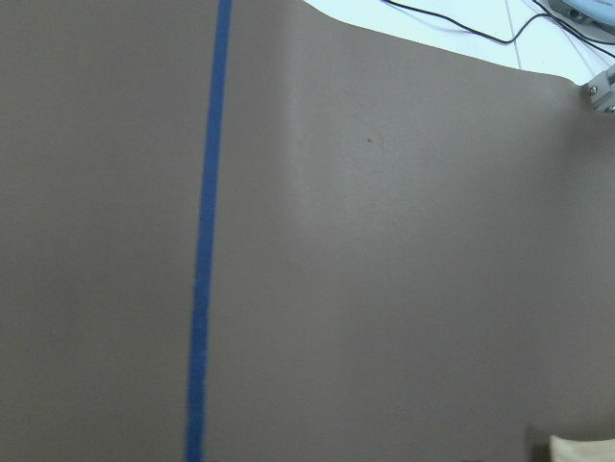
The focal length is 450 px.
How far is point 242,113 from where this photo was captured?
1.075 feet

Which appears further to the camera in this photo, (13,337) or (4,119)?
(4,119)

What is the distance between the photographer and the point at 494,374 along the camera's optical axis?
1.019 feet

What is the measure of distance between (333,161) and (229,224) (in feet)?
0.317

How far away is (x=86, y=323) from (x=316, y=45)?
275 millimetres

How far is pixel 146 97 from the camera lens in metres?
0.308

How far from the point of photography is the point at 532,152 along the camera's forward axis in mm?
406

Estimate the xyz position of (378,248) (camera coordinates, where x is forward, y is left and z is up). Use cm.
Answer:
(32.1, -5.0, -1.1)

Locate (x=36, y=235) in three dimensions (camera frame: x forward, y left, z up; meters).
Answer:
(0.256, 0.156, -0.001)

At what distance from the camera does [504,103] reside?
41.9cm

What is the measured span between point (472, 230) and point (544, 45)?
1.503 ft

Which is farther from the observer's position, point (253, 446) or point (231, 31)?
point (231, 31)

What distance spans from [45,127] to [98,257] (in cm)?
9.2

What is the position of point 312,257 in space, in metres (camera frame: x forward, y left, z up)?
(0.303, -0.003, -0.016)

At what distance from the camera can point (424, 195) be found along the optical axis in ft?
1.152

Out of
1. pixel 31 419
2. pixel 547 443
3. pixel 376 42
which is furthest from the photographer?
pixel 376 42

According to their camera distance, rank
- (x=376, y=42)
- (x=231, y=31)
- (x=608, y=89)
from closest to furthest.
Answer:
(x=231, y=31)
(x=376, y=42)
(x=608, y=89)

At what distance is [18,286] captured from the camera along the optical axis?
0.244 m

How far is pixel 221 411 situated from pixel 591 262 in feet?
1.065

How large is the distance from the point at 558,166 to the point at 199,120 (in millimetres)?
321

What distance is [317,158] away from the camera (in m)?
0.333

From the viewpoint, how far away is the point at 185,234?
11.13 inches

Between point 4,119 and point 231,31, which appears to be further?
point 231,31
